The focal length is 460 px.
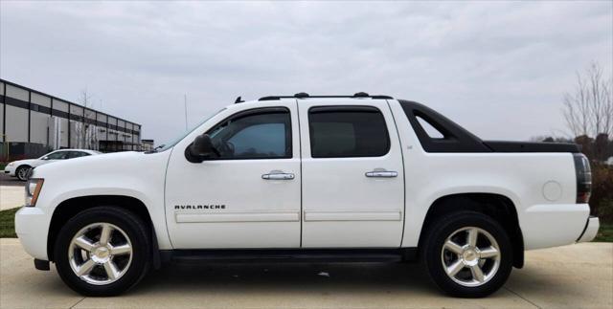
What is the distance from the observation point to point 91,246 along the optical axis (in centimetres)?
418

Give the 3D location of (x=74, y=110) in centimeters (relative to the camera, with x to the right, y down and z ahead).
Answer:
(-3044, -577, 6088)

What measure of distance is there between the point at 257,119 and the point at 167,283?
1940 millimetres

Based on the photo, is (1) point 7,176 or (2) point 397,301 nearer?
(2) point 397,301

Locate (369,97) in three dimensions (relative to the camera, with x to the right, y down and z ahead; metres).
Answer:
(0.63, -0.58, 4.65)

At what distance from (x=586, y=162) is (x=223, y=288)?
145 inches

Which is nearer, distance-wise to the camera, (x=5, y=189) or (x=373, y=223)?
(x=373, y=223)

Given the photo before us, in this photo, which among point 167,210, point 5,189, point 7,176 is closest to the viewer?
point 167,210

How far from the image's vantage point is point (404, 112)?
14.6 ft

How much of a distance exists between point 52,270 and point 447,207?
439 cm

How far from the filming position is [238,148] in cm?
429

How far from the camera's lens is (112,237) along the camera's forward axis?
4262 millimetres

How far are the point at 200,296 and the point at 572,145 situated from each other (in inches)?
149

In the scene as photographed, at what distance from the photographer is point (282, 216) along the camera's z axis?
415 centimetres

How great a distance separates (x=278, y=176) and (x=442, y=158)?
4.92ft

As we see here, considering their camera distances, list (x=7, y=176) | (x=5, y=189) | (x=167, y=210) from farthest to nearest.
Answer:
(x=7, y=176) → (x=5, y=189) → (x=167, y=210)

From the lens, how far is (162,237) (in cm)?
418

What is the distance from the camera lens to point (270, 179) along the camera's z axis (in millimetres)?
4141

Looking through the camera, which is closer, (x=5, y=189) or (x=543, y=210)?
(x=543, y=210)

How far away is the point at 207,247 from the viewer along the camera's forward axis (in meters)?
4.23

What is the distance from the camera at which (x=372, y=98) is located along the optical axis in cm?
462

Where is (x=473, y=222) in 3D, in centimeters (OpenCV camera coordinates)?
(152, 62, 421)

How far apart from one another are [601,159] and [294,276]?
8.83 metres
